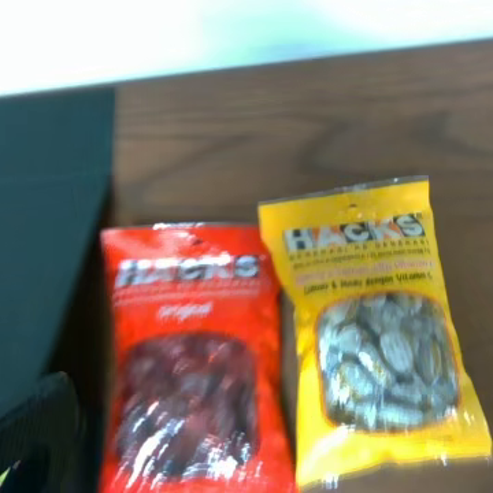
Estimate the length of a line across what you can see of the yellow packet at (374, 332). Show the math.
Real size ≈ 16.6 cm
Endpoints: (353, 187), (394, 462)
Size in the image = √((394 - 353)² + (462 - 187)²) = 278 px
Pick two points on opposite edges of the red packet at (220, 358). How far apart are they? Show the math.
Real size ≈ 9.2 cm
Endpoints: (117, 358), (278, 358)
Size in the image = 278 - 117 = 161 px
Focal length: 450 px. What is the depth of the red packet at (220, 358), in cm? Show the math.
Distance = focal length × real size / size in the image = 450 × 9.2 / 161 = 25.7 cm
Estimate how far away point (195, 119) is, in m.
0.34
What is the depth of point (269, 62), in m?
0.36
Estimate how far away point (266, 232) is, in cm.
28.4
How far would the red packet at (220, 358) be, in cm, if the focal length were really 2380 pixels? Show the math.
Distance = focal length × real size / size in the image = 2380 × 9.2 / 161 = 136.0 cm
